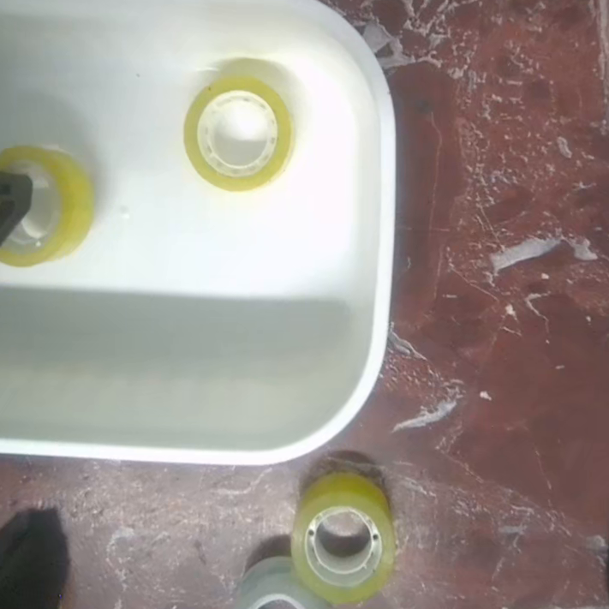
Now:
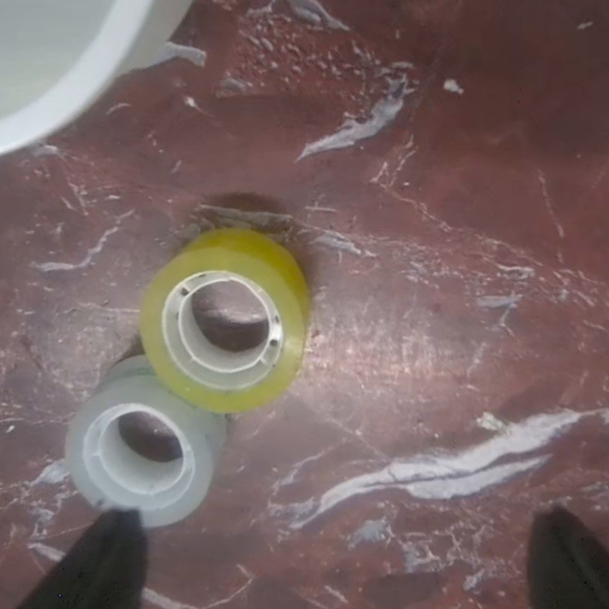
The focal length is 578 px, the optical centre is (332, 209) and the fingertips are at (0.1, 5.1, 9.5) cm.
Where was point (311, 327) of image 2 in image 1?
[394, 543]
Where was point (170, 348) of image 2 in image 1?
[307, 555]
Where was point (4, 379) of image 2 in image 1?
[176, 570]
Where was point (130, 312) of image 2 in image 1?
[273, 526]
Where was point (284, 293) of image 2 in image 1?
[383, 522]
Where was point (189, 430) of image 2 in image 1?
out of view
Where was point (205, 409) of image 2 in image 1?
[325, 600]
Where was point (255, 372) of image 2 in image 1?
[360, 574]
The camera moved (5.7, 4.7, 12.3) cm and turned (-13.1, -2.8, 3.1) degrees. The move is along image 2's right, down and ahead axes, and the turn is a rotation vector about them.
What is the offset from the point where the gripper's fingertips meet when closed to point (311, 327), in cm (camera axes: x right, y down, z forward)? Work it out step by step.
Match in image 1: (394, 543)
Lens distortion: small
Corrected for the turn = (394, 543) rotated by (13.1, 2.8, -3.1) degrees = (429, 382)
Shift in x = 429 - 311 = 118 px
Pixels from centre = 429 - 332 = 97 px
Depth = (focal length · move right - pixels from centre · move ahead) / shift = (578 · 5.7 - 97 · 12.3) / 118 = (3294.6 - 1193.1) / 118 = 2101.5 / 118 = 17.8 cm
Right of the camera ≈ -0.6 cm
Down from the camera ≈ 3.4 cm
Offset = (right, down, depth) - fingertips = (-0.6, 3.4, 17.8) - (0.1, 5.1, 9.5) = (-0.7, -1.7, 8.3) cm
Between the fingers? no
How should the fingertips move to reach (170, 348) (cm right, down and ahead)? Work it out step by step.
Match in image 1: (307, 555)
Lens distortion: small
Corrected for the turn = (307, 555) rotated by (13.1, 2.8, -3.1) degrees = (350, 395)
Shift in x = 350 - 170 = 180 px
Pixels from centre = 350 - 332 = 18 px
Depth = (focal length · move right - pixels from centre · move ahead) / shift = (578 · 5.7 - 18 · 12.3) / 180 = (3294.6 - 221.4) / 180 = 3073.2 / 180 = 17.1 cm
Right of the camera ≈ -4.8 cm
Down from the camera ≈ 3.8 cm
Offset = (right, down, depth) - fingertips = (-4.8, 3.8, 17.1) - (0.1, 5.1, 9.5) = (-4.9, -1.3, 7.6) cm
Between the fingers? no
